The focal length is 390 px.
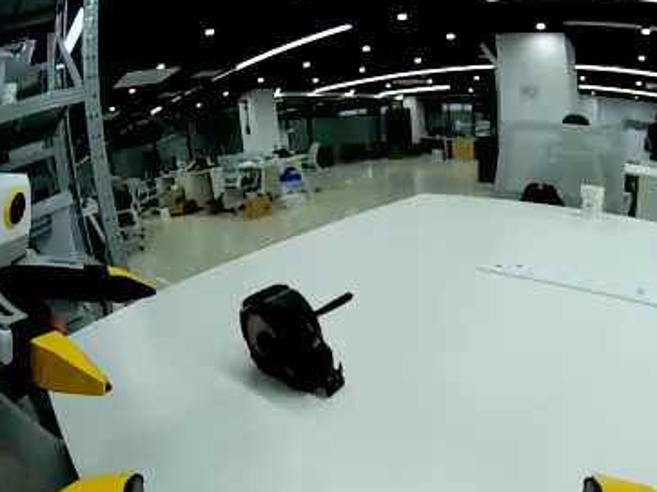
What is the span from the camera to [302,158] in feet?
17.101

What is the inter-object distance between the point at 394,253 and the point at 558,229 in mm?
401

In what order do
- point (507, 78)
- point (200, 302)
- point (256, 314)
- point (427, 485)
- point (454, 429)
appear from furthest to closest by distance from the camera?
1. point (507, 78)
2. point (200, 302)
3. point (256, 314)
4. point (454, 429)
5. point (427, 485)

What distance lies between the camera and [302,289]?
568 millimetres

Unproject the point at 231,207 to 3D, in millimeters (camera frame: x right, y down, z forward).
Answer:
(-1277, -515, 4937)

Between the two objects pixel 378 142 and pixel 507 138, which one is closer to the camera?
pixel 507 138

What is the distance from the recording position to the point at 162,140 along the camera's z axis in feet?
18.445

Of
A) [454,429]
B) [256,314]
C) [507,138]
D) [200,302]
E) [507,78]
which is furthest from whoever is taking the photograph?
[507,78]

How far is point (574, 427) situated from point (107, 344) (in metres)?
0.564

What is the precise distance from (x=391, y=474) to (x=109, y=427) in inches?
10.56

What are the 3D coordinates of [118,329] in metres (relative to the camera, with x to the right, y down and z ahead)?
(-0.323, 0.116, 0.514)

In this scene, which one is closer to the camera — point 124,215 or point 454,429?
point 454,429

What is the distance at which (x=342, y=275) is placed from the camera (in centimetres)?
60.8

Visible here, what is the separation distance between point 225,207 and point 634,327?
4.994 meters

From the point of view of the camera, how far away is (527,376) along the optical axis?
30.2cm

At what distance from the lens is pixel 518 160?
1144 millimetres

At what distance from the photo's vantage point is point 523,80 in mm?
4352

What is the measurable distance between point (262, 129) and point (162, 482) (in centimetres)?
580.5

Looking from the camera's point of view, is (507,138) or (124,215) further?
(124,215)

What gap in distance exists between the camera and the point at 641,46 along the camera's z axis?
3.800 metres

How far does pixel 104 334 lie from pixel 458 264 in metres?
0.570

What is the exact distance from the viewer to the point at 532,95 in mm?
4319

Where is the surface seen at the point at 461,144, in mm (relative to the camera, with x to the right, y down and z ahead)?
(1965, -1575, 5411)
